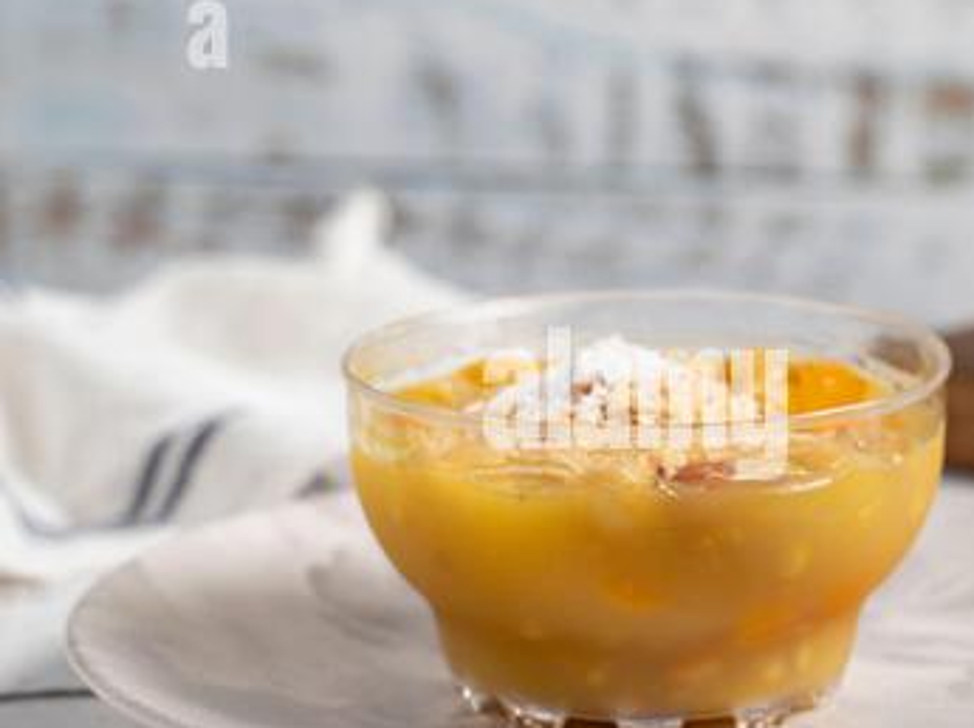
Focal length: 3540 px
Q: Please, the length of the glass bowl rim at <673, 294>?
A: approximately 115 millimetres
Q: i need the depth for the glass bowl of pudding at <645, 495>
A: approximately 624 millimetres
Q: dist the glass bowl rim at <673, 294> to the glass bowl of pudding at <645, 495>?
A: approximately 105 millimetres
